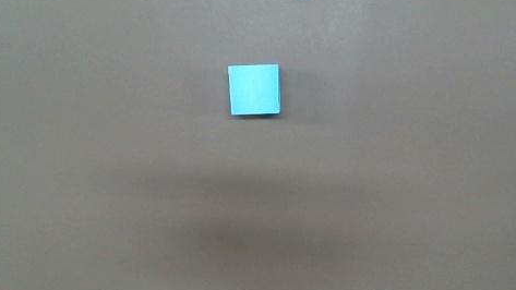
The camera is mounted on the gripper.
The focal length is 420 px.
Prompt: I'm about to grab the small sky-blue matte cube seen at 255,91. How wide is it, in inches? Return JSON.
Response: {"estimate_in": 2.5}

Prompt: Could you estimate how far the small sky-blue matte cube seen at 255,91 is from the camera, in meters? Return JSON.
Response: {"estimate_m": 0.529}

